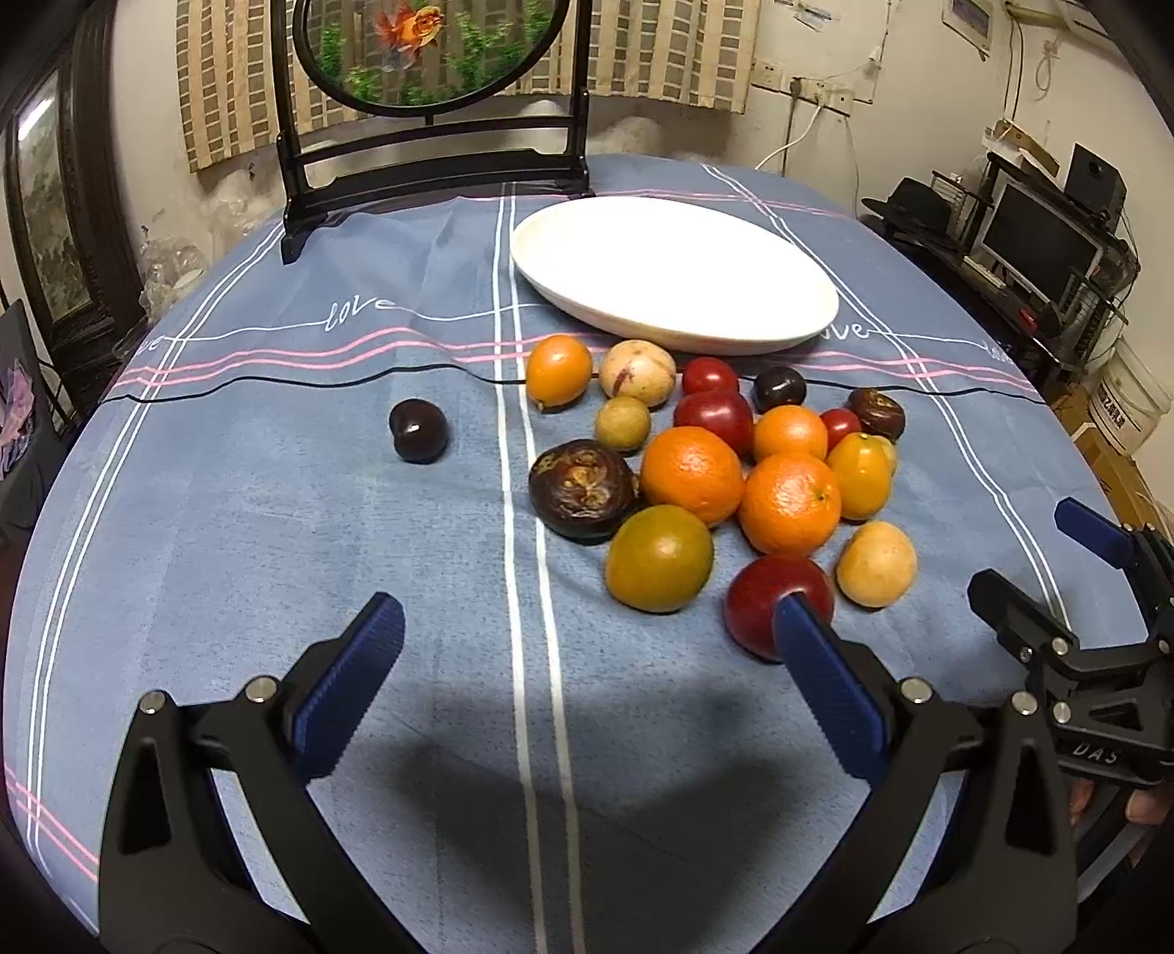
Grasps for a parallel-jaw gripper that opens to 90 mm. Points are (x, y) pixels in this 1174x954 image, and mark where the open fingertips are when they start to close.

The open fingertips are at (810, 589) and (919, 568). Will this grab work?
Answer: Yes

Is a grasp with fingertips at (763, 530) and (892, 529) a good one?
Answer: No

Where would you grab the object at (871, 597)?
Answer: [[801, 582], [924, 572]]

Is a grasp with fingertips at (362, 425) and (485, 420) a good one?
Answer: Yes

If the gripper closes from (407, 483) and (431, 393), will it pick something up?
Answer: Yes

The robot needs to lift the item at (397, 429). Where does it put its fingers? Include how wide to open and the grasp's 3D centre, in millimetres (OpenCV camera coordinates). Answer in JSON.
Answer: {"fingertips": [[373, 450], [467, 418]], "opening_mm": 50, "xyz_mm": [-81, -16, 212]}

